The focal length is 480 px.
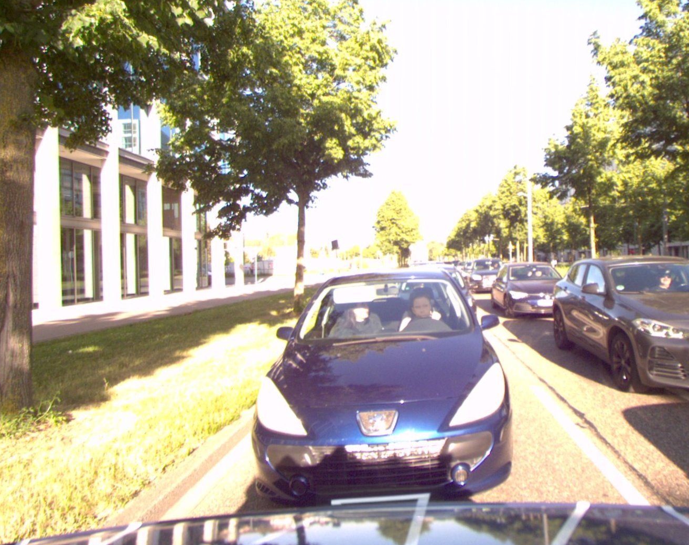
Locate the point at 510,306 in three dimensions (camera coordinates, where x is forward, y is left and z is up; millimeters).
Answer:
(11317, -4170, -859)

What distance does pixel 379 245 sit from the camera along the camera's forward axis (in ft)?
177

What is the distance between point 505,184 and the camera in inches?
1632

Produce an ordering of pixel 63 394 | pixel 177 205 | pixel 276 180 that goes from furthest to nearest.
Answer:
pixel 177 205
pixel 276 180
pixel 63 394

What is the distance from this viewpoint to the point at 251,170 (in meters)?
13.5

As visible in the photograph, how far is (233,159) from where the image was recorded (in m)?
14.4

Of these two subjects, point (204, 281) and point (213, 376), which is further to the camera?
point (204, 281)

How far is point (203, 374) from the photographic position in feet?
25.1

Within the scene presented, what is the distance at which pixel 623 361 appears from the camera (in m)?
4.96

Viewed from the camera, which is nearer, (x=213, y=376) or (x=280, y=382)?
(x=280, y=382)

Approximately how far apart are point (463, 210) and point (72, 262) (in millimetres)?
56578

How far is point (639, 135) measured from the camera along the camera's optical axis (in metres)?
13.9

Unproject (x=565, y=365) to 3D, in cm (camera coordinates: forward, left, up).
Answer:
(696, -345, -144)

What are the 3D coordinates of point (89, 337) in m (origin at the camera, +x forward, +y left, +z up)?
(11.70, 5.47, -1.43)

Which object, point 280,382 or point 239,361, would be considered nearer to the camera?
point 280,382

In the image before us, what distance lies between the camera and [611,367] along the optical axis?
5158 mm

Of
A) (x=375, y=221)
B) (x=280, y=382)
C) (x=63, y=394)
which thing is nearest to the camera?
(x=280, y=382)

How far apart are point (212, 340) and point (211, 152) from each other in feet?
18.9

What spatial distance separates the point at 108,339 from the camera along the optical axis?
1199cm

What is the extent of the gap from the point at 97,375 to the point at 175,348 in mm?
2227

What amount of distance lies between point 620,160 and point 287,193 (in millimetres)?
16014

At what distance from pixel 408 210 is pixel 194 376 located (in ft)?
156

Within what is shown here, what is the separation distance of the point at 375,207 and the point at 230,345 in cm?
4394
